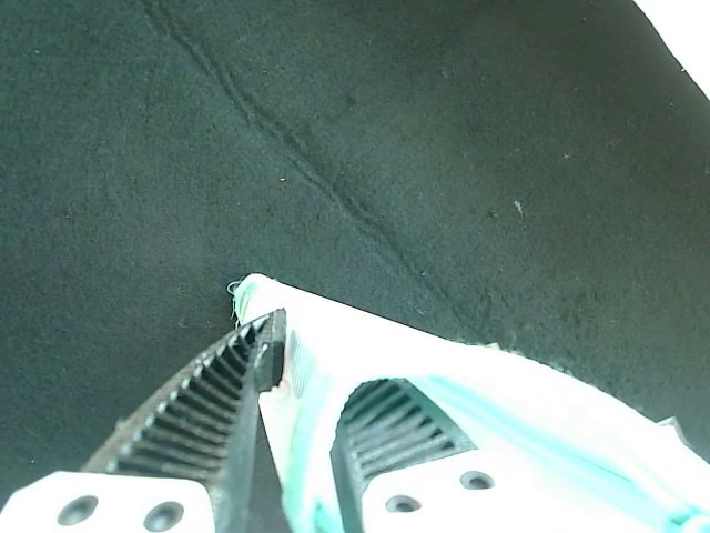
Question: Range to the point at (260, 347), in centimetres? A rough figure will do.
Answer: 13 cm

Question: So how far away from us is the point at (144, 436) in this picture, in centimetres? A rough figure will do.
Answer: 9 cm

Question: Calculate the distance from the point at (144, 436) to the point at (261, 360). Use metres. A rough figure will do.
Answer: 0.04 m

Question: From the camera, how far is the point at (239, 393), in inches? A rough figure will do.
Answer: 4 in

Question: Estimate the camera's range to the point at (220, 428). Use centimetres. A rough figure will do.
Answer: 10 cm

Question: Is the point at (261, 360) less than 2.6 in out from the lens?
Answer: no

